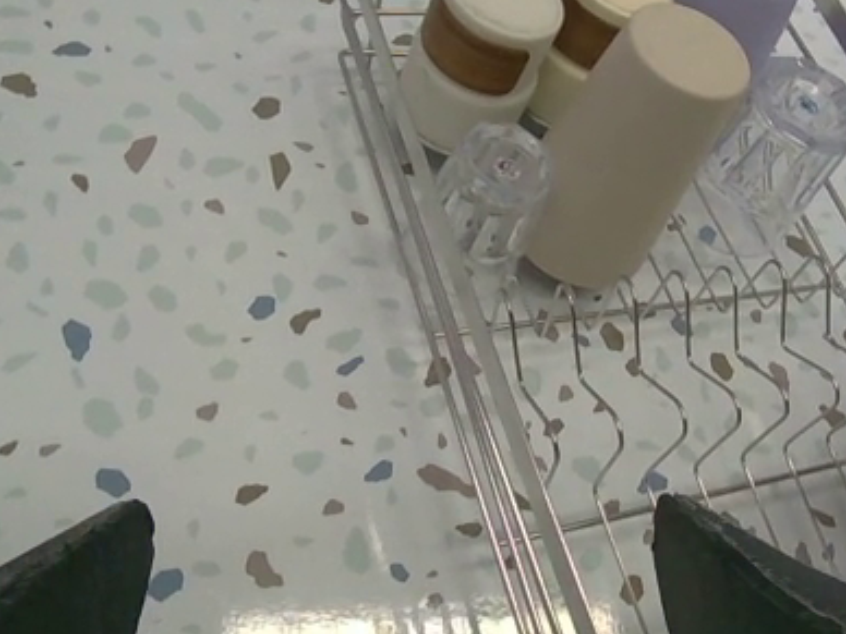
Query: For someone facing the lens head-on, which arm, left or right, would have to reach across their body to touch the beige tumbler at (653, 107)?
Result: right
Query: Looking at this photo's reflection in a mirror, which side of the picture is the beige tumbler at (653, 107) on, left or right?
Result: left
